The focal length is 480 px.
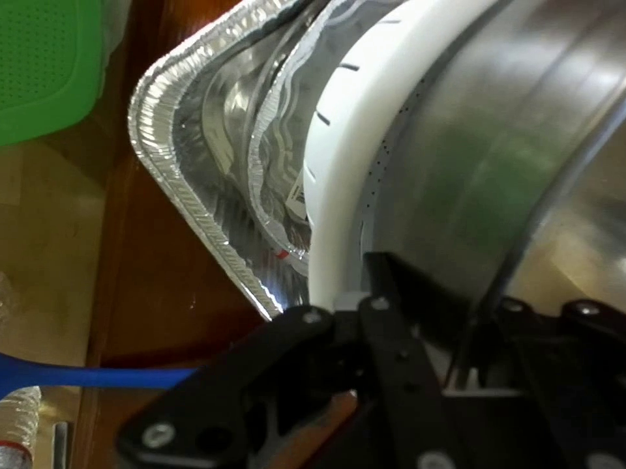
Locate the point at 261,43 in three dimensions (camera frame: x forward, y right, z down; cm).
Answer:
(26.4, -2.9, -10.5)

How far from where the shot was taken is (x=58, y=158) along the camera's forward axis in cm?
43.3

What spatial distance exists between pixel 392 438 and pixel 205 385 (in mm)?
40

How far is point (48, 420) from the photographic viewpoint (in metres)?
0.549

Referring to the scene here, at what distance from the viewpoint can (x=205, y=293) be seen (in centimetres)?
37.7

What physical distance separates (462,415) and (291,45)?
22.7 cm

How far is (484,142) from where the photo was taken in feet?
0.405

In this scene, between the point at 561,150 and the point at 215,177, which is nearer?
the point at 561,150

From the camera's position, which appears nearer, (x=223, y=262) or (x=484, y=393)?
(x=484, y=393)

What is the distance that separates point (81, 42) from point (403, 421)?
0.214 m

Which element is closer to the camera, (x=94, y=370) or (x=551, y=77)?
(x=551, y=77)

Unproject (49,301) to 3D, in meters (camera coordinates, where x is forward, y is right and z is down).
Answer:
(0.488, -0.268, 0.069)

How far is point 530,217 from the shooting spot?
0.109 m

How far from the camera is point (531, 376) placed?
0.300 feet

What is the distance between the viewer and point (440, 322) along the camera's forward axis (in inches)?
5.24

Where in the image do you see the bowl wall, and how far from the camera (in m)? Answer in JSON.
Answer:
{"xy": [473, 176], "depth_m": 0.125}

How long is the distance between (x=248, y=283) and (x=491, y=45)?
212 millimetres

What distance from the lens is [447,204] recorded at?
0.434 ft
